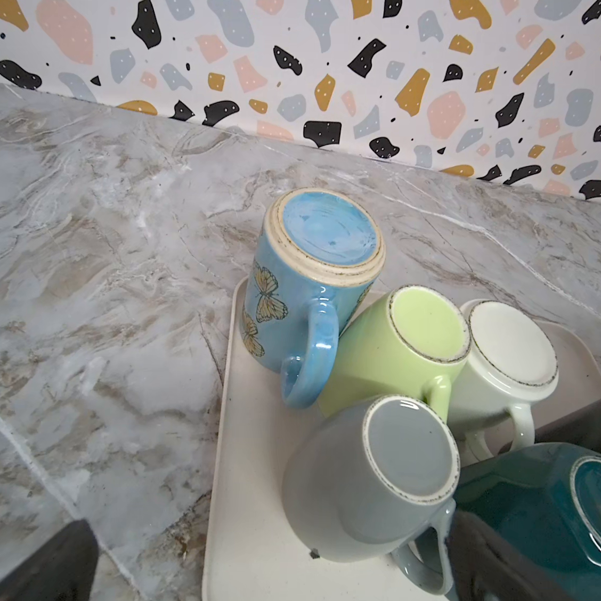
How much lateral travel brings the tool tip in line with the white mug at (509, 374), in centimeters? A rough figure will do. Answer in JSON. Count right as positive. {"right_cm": 16}
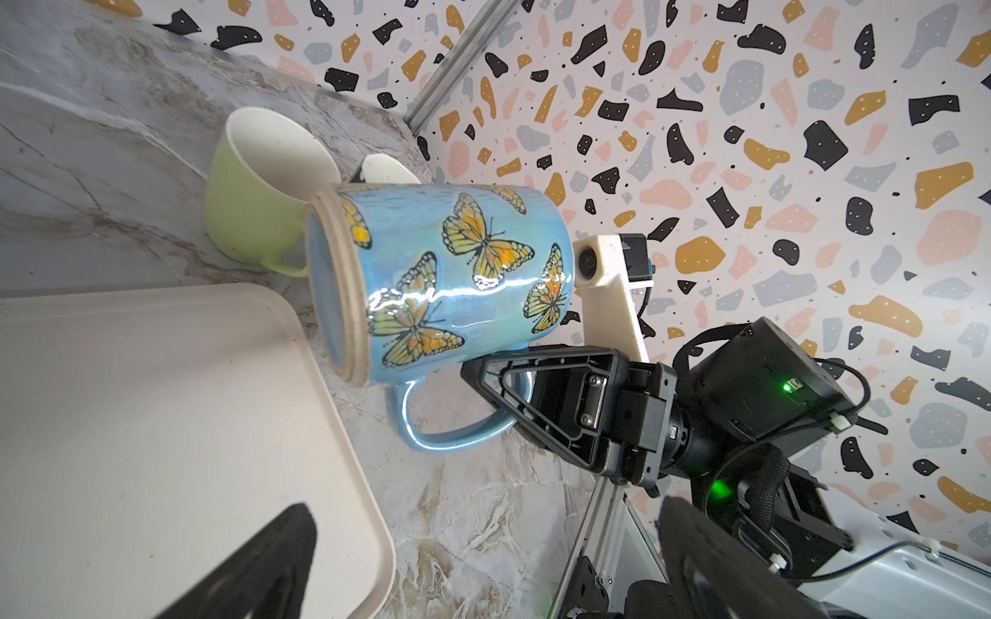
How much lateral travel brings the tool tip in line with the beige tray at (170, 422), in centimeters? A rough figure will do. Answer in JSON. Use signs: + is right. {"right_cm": -21}
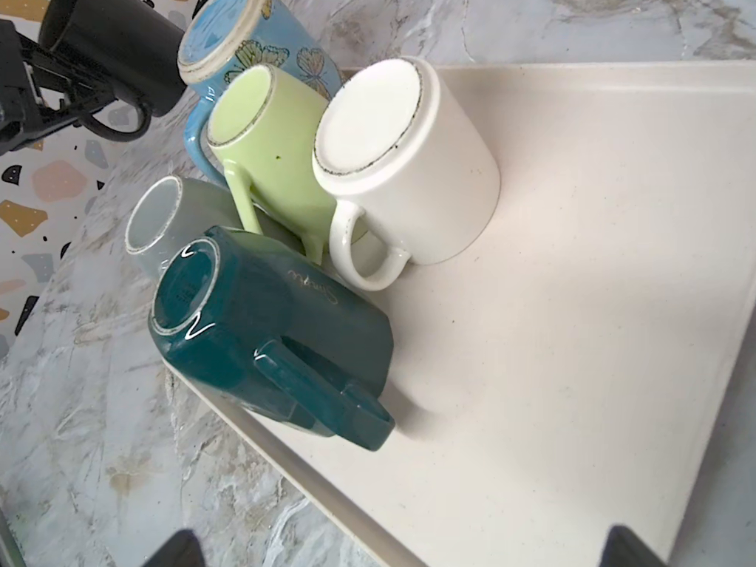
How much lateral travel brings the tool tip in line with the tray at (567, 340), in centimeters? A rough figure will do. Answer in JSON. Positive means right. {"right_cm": 8}
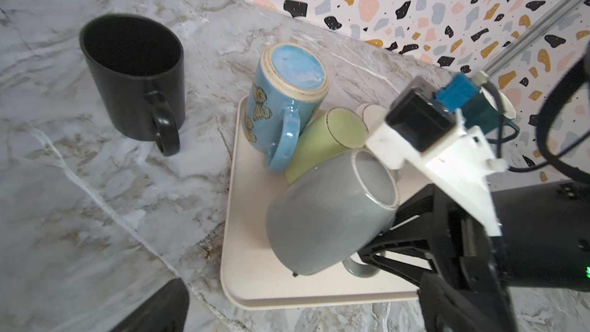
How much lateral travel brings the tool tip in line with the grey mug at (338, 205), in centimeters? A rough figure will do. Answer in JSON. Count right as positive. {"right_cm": 2}
